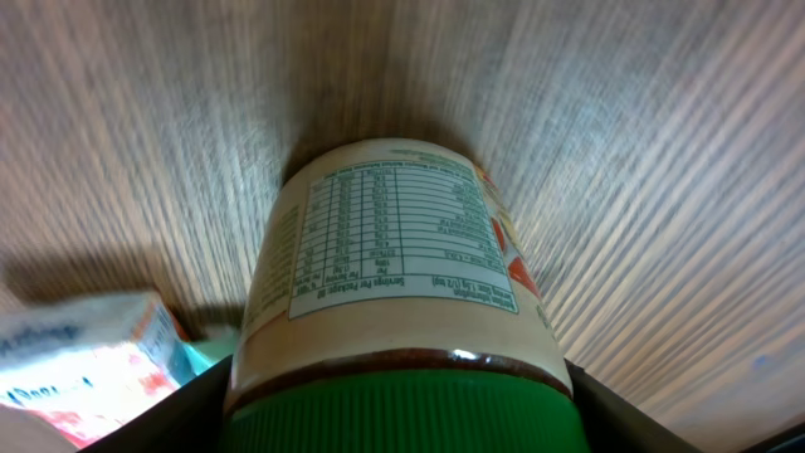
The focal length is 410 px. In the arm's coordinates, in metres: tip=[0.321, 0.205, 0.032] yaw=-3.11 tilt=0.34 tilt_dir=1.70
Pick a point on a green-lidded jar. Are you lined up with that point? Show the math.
Green-lidded jar: pixel (398, 357)
Spot straight below the gripper: (394, 235)
Gap right in the picture ≈ -0.001 m
Gap up in the picture ≈ 0.037 m, ignoring height (the point only appears below the landing spot because of the viewpoint)
Picture right, in the arm's axes = (cos(yaw), sin(yaw)) = (cos(-3.11), sin(-3.11)) = (-1.000, -0.032)
Picture up, in the arm's axes = (-sin(yaw), cos(yaw)) = (0.032, -1.000)
Move = gap right × picture right + gap up × picture up = -0.001 × (-1.000, -0.032) + 0.037 × (0.032, -1.000) = (0.002, -0.037) m
New position = tip + move = (0.321, 0.205) + (0.002, -0.037) = (0.323, 0.168) m
Distance to move = √(0.002² + (-0.037)²) = 0.037 m
Lined up (within 0.02 m)? 0.037 ≥ 0.02, so no
